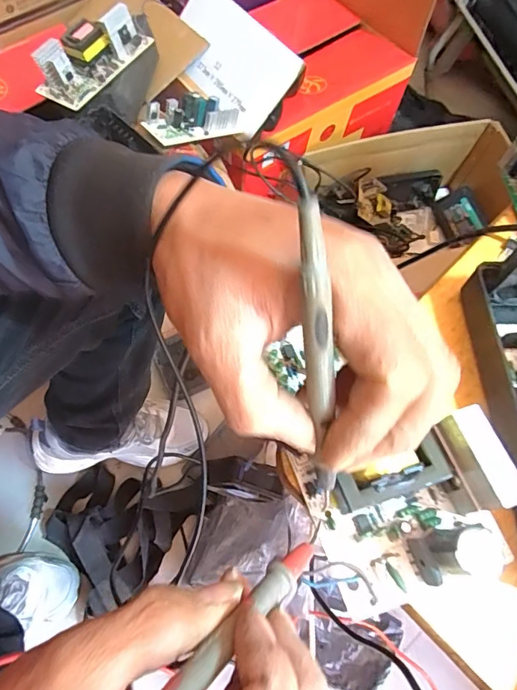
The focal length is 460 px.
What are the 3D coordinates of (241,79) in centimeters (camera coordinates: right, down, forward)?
(-3.7, -42.8, 73.4)

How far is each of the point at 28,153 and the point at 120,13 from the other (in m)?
0.519

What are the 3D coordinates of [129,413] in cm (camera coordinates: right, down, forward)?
(-18.6, 9.3, 62.2)

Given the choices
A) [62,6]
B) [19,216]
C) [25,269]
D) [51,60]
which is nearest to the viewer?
[19,216]

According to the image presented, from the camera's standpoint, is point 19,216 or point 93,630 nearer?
point 93,630

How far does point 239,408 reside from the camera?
0.567 ft

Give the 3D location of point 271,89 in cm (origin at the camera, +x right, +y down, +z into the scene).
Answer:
(1.0, -40.0, 72.0)

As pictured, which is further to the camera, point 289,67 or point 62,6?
point 62,6

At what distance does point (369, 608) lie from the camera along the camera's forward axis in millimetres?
241

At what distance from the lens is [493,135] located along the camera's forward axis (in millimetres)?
910

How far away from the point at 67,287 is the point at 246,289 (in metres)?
0.142

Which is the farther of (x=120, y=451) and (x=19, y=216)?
(x=120, y=451)

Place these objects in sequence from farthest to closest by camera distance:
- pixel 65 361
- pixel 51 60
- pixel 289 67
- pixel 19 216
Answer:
pixel 289 67
pixel 51 60
pixel 65 361
pixel 19 216

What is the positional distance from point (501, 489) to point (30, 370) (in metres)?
0.333

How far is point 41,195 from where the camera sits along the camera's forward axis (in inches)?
8.79

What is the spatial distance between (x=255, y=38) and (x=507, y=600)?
762 mm

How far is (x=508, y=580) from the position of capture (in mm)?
261

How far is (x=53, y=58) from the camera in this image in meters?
0.600

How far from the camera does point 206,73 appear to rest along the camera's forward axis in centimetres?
74.8

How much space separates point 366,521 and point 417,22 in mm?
862

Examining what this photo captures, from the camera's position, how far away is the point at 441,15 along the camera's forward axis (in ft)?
3.570

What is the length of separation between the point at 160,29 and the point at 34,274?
696 millimetres

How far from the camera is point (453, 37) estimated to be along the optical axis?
3.385ft
